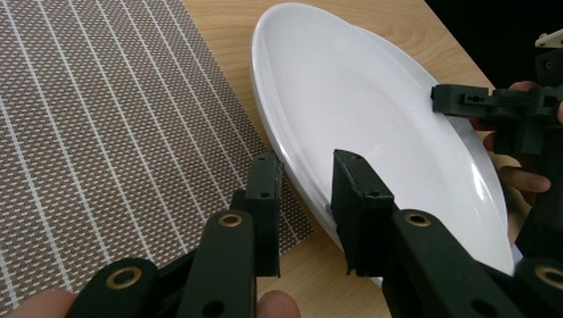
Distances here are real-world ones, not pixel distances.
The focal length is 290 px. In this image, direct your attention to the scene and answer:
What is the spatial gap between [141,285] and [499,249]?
0.221 meters

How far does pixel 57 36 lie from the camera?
132 mm

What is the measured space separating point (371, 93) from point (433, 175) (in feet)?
0.251

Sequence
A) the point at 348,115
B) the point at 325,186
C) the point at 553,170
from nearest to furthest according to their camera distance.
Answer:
1. the point at 325,186
2. the point at 348,115
3. the point at 553,170

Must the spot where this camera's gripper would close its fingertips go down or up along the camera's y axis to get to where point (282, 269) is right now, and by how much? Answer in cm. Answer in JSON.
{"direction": "down", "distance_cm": 4.5}

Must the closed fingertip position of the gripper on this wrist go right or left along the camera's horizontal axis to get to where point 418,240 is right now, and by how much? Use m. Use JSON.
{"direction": "right", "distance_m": 0.019}

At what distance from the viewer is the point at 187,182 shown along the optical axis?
0.429 ft

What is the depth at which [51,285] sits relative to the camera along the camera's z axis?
92mm

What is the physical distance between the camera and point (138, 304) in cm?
4.9

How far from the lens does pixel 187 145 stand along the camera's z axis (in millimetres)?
140

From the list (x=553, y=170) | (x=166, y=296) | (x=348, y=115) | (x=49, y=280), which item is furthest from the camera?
(x=553, y=170)

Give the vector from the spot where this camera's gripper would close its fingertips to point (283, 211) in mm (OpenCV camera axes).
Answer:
(-9, 20, 38)

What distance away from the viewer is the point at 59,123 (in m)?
0.115

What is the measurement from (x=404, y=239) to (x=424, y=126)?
0.655ft

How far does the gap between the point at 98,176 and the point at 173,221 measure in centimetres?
3.4

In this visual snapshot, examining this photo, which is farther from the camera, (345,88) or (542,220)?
(542,220)

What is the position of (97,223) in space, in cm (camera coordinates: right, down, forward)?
(-6.8, 2.4, 10.6)

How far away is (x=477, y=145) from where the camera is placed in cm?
24.2

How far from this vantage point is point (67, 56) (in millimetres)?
130

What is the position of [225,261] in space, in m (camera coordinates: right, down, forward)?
(-0.011, 0.020, 0.055)

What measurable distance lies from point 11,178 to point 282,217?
0.109 m

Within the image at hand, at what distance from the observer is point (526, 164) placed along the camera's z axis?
25.6 centimetres

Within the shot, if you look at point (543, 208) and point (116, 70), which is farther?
point (543, 208)

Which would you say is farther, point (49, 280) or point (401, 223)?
point (49, 280)

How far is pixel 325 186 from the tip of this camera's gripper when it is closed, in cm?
2.5

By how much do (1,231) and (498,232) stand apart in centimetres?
25.8

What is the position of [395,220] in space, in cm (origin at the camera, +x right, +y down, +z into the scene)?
(2.6, 1.4, 6.7)
